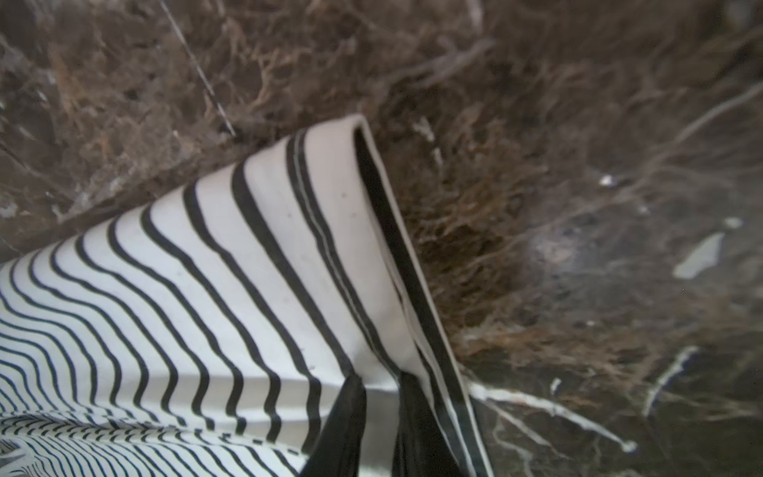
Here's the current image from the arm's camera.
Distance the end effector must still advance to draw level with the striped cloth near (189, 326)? Approx. 13 millimetres
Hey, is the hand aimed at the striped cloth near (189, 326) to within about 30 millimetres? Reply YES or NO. NO
